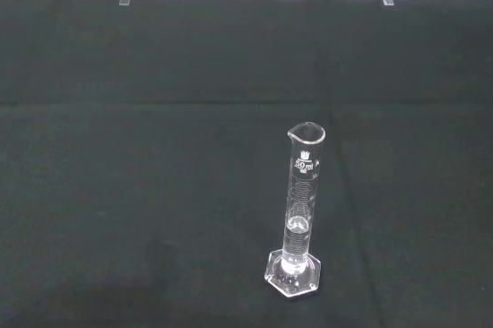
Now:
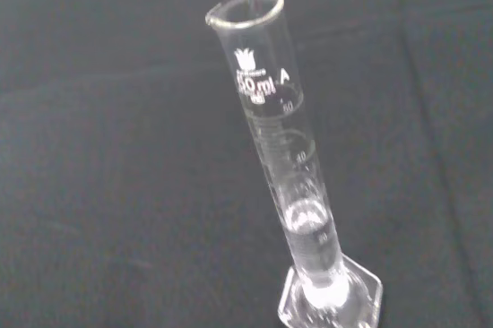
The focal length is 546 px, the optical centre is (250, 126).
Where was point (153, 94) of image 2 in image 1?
[157, 123]
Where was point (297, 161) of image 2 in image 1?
[309, 199]
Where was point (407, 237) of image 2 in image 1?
[333, 240]
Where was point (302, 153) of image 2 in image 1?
[312, 196]
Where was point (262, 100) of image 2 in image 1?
[305, 172]
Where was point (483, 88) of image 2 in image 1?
[376, 155]
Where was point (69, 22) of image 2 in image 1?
[70, 46]
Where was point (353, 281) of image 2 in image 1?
[308, 261]
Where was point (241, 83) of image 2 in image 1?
[297, 163]
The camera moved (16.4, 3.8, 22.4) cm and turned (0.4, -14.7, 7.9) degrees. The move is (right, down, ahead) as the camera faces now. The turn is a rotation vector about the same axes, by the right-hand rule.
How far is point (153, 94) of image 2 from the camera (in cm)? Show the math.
In image 1: (157, 123)
Lens distortion: small
With the camera's turn undone = (157, 123) rotated by (-0.4, 14.7, -7.9) degrees = (298, 130)
Disparity in x = 298 - 153 = 145 px
Pixels from centre = 298 - 250 = 48 px
Depth = (focal length * move right - pixels from centre * move ahead) / disparity = (546 * 16.4 - 48 * 22.4) / 145 = (8954.4 - 1075.2) / 145 = 7879.2 / 145 = 54.3 cm
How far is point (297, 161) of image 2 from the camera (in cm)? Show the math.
In image 1: (309, 199)
Lens distortion: small
With the camera's turn undone = (309, 199) rotated by (-0.4, 14.7, -7.9) degrees = (469, 188)
Disparity in x = 469 - 297 = 172 px
Pixels from centre = 469 - 250 = 219 px
Depth = (focal length * move right - pixels from centre * move ahead) / disparity = (546 * 16.4 - 219 * 22.4) / 172 = (8954.4 - 4905.6) / 172 = 4048.8 / 172 = 23.5 cm
